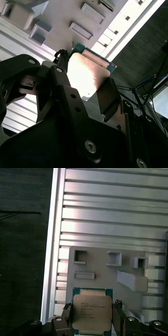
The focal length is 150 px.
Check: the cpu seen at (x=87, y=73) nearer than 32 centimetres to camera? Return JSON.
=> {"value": true}
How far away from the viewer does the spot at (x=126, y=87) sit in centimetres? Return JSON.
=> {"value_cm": 136.1}
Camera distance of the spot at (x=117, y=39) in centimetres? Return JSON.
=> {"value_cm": 37.8}
